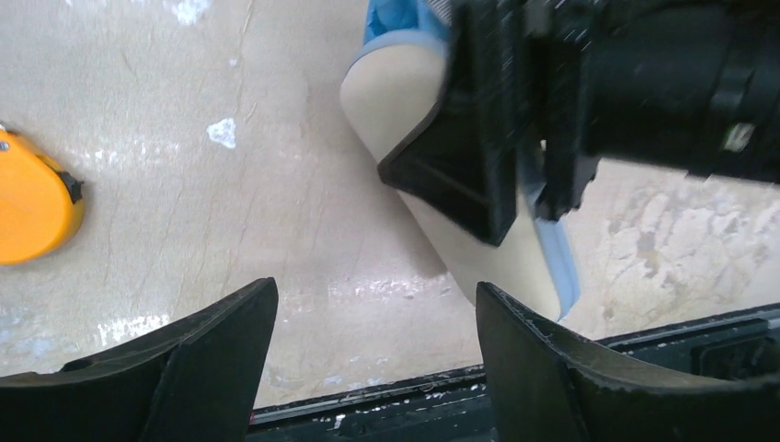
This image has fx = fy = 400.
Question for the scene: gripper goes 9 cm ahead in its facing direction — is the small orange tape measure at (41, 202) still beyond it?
No.
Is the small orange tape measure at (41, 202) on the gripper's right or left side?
Left.
